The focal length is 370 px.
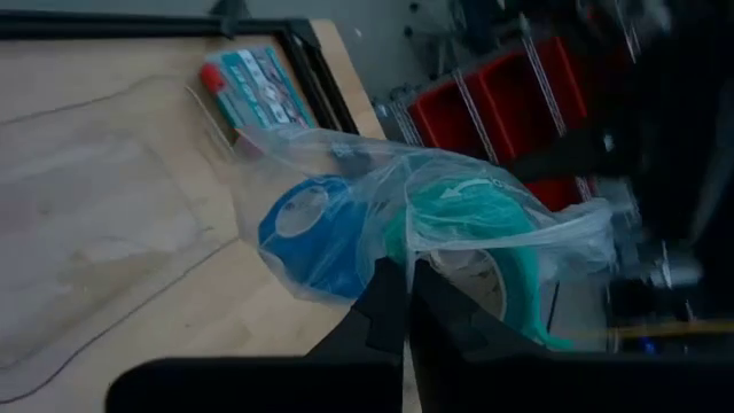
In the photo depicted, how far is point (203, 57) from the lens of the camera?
1.670ft

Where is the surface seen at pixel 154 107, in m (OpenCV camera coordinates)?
(-0.259, -0.123, 0.443)

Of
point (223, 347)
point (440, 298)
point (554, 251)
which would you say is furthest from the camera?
point (223, 347)

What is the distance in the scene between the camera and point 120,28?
1.380ft

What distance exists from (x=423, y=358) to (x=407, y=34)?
10.478 ft

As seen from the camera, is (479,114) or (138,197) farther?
(479,114)

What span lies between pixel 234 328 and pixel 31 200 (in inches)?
9.43

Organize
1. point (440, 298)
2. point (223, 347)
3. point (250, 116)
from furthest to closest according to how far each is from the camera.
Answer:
1. point (250, 116)
2. point (223, 347)
3. point (440, 298)

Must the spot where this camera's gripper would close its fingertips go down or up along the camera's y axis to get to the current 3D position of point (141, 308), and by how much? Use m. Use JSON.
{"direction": "down", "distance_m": 0.082}

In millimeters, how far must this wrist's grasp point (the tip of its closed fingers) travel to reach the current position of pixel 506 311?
33

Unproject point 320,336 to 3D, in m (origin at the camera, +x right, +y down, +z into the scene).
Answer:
(-0.072, 0.186, 0.545)

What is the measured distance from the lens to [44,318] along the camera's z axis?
1.053 feet

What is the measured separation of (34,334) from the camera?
314 mm

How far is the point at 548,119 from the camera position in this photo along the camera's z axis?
1739 mm

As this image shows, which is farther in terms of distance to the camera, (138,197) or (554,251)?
(138,197)

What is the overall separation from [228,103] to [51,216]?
0.231 meters

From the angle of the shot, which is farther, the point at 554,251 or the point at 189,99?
the point at 189,99

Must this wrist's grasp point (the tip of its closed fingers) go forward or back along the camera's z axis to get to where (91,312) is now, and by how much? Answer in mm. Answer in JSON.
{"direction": "forward", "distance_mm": 237}

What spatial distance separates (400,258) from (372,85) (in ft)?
7.831

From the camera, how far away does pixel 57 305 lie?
0.330 metres

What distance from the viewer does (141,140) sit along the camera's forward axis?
42.2 cm

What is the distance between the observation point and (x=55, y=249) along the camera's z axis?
338mm

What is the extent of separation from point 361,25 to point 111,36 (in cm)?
227.4

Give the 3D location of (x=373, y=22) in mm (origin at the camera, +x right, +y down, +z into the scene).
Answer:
(28, -1309, 2578)

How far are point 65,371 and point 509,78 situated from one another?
187.2cm

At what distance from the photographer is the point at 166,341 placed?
389 mm

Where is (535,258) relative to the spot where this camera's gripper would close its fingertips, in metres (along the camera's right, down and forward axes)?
(0.039, -0.005, 0.001)
